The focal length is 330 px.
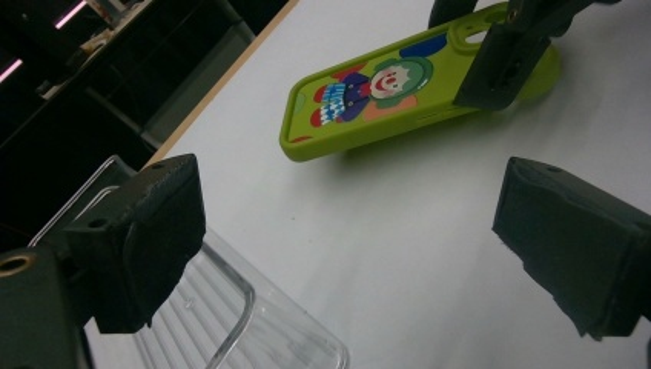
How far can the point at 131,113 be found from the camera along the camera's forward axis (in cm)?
145.7

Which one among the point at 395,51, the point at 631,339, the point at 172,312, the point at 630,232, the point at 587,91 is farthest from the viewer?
the point at 172,312

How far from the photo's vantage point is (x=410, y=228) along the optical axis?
0.593 ft

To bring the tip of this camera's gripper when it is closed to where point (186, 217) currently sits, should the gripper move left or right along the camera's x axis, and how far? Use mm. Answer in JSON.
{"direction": "left", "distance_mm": 46}

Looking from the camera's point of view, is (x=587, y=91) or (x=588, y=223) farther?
(x=587, y=91)

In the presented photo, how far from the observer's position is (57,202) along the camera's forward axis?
141.5 cm

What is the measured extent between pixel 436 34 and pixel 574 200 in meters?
0.167

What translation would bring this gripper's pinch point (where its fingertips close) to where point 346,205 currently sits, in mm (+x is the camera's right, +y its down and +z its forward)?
(4, 11, 104)

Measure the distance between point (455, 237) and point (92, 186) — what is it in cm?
28.1

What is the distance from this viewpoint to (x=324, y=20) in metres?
0.411

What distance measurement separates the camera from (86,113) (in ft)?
4.371

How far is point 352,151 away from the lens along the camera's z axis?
245 millimetres

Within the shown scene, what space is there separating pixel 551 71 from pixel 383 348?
0.160 metres

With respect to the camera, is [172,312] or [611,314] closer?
[611,314]

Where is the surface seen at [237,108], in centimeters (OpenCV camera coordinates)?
(-10.5, -9.1, 39.6)

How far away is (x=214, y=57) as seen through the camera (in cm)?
168.4

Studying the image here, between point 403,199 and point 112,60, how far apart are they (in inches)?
43.17

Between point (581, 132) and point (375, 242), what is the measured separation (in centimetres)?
11.6

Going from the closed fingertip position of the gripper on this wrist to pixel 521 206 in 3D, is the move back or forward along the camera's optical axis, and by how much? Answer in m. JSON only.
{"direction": "back", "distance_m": 0.025}

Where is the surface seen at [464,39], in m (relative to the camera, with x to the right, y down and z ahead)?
(0.080, -0.084, 0.191)

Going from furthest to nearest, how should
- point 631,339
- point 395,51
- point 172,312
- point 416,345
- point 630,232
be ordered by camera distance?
point 172,312 > point 395,51 > point 416,345 > point 631,339 > point 630,232

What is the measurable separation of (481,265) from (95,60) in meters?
1.154

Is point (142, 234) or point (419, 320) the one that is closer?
point (142, 234)

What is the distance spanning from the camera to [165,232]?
0.256 feet

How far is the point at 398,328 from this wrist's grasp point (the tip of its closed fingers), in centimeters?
8.0

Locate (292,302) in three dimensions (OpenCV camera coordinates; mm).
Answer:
(-19, 68, 192)

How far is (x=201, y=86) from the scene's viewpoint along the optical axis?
1.680 m
